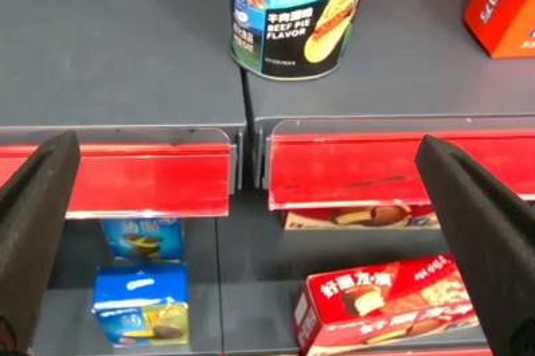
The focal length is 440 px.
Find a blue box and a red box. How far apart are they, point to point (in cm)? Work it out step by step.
Blue box: at (139, 293), depth ≈ 43.7 cm
Red box: at (366, 306), depth ≈ 45.5 cm
Gap in the image plane ≈ 23.3 cm
Depth gap = 45.5 − 43.7 = 1.8 cm
Total distance = √(gap in the image plane² + depth gap²) = √(23.3² + 1.8²) = 23.4 cm
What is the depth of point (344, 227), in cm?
61.3
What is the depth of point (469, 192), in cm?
9.7
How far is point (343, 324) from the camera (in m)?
0.450
